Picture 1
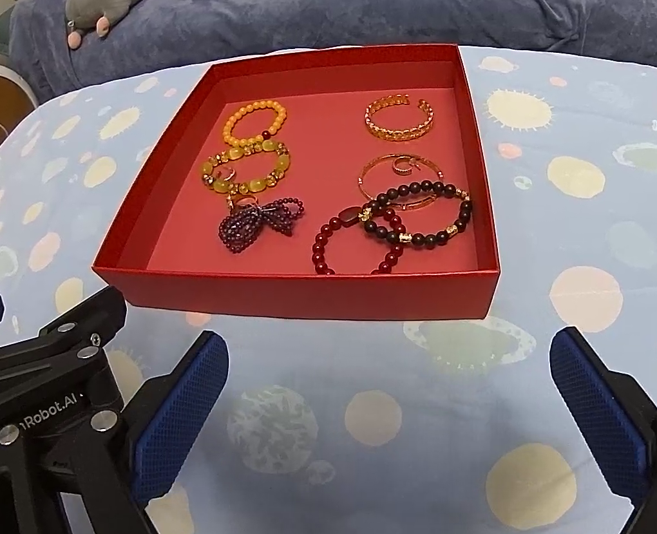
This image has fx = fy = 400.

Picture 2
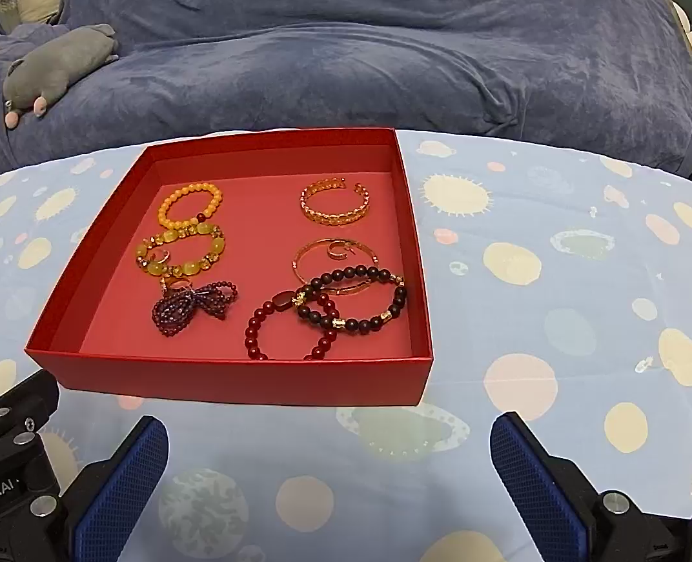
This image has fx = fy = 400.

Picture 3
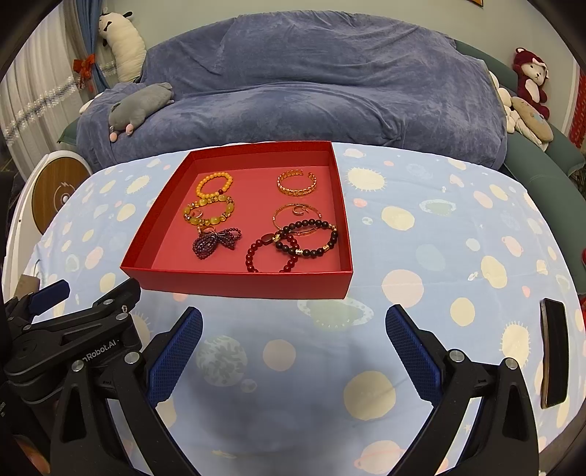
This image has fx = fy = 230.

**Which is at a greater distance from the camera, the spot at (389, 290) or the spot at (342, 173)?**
The spot at (342, 173).

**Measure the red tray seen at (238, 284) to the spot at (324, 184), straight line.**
20.4 centimeters.

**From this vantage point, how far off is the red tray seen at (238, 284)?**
19.7 centimeters.

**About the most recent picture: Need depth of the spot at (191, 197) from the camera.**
33.1 centimeters.

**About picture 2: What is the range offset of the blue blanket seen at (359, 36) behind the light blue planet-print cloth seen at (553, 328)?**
62.0 centimeters.

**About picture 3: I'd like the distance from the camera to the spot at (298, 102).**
74.3 centimeters.

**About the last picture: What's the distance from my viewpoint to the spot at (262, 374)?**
17.4 centimeters.

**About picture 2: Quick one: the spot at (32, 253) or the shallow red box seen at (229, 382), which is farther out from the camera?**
The spot at (32, 253).

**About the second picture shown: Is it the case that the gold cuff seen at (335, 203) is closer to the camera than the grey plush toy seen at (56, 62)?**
Yes.

